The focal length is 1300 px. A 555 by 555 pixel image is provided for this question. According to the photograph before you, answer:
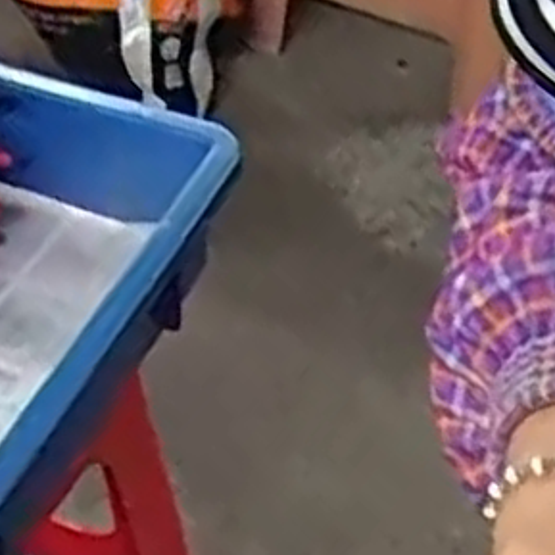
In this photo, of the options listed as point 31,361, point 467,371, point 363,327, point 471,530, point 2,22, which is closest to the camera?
point 467,371

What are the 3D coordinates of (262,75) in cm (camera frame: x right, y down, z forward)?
(-1.8, -23.3, 149.8)

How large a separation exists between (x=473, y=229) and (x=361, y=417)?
80.1cm

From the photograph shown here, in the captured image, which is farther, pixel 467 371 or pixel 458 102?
pixel 458 102

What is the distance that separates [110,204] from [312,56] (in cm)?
94.3

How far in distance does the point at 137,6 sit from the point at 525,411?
109.4cm

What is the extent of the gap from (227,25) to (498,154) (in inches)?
42.21

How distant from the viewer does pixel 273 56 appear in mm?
1503

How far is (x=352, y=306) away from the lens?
1.30 m

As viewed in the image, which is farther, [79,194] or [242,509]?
[242,509]

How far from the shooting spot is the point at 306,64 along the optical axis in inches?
59.46

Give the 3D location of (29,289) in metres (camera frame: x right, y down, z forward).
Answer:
(-0.116, 0.005, 0.614)

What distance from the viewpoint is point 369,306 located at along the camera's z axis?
129.9cm

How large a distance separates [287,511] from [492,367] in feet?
2.51

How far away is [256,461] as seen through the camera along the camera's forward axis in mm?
1159

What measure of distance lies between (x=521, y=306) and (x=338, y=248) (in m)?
1.01

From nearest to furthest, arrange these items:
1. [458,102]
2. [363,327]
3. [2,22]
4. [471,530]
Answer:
[471,530]
[363,327]
[458,102]
[2,22]

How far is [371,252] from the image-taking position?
52.94 inches

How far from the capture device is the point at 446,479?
43.58 inches

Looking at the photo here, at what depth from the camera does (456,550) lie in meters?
1.05

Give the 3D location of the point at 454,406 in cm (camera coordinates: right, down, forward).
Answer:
(5.3, 3.9, 39.0)

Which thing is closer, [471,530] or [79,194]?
[79,194]

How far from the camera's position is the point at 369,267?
132.7 cm
